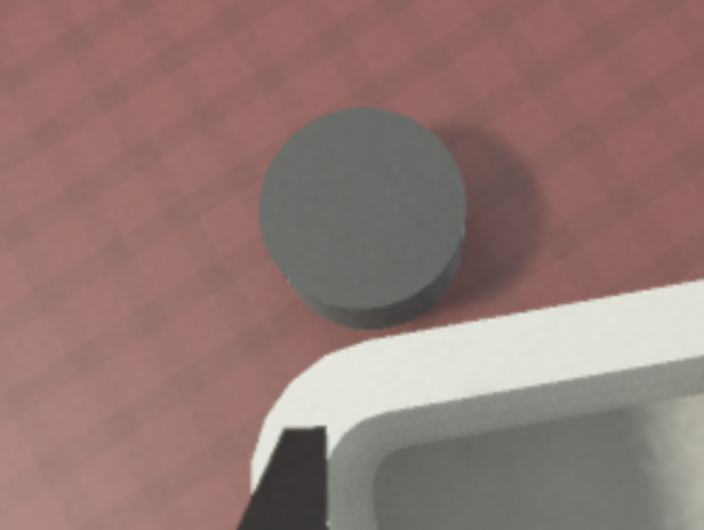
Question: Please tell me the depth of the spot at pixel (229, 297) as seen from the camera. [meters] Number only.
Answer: 0.209

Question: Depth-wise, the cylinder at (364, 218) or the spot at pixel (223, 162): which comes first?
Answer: cylinder at (364, 218)

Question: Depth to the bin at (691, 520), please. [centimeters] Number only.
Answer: 19.2

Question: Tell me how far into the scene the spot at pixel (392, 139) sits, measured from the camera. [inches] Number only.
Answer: 7.4

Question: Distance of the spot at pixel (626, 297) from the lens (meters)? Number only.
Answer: 0.121

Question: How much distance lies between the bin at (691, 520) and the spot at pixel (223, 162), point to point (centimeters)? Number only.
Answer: 10.7

